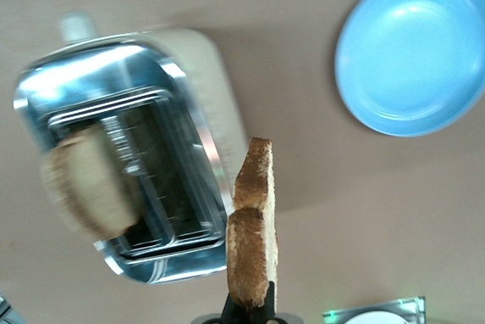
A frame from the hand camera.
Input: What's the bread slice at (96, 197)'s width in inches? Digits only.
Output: 2.5
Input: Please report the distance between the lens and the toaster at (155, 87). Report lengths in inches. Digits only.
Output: 10.5
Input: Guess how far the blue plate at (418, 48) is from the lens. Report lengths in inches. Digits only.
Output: 16.3
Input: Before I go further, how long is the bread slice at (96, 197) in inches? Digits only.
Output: 3.8
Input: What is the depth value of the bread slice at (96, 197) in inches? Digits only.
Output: 11.1
